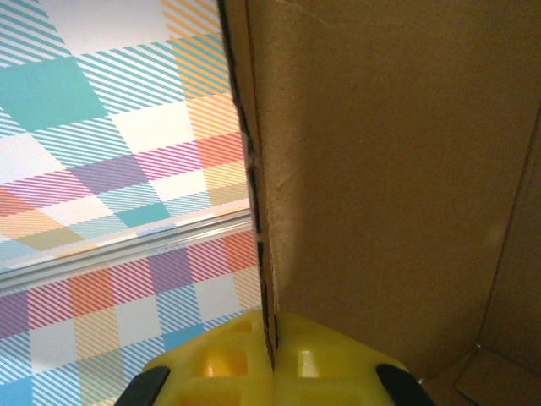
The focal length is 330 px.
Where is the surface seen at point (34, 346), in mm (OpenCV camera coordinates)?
(-481, 294, 680)

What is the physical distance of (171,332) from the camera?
707 mm

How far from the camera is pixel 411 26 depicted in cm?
11.3

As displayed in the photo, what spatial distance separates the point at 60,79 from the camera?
31.4 centimetres

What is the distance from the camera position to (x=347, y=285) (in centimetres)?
14.8

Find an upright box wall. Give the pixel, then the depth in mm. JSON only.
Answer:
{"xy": [397, 169], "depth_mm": 134}

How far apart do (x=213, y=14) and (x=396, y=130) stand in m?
0.24

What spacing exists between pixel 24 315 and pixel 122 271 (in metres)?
0.21

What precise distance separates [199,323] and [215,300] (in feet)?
0.19

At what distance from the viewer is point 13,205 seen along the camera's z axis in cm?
48.2

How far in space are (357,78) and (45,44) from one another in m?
0.29

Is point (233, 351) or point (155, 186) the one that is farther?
point (155, 186)

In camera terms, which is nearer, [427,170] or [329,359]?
[329,359]

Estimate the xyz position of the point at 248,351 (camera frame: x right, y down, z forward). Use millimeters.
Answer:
(-4, 31, 70)

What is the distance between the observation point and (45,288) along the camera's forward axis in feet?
2.37

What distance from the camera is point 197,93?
0.39 m

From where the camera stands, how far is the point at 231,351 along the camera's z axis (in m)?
0.07
